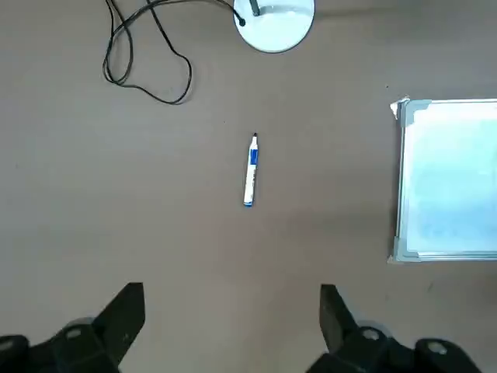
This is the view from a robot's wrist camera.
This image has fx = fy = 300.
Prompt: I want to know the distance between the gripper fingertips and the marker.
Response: 41.7 centimetres.

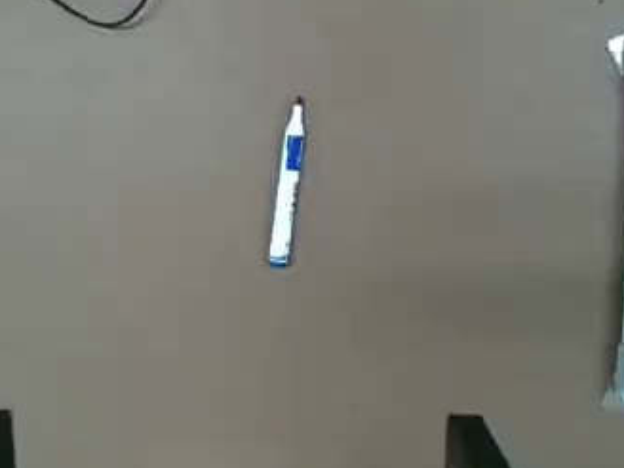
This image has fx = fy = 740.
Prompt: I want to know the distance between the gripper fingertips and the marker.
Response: 44.9 centimetres.

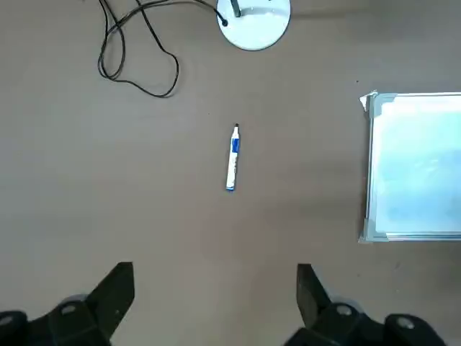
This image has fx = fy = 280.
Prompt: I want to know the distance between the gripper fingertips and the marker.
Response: 42.7 centimetres.

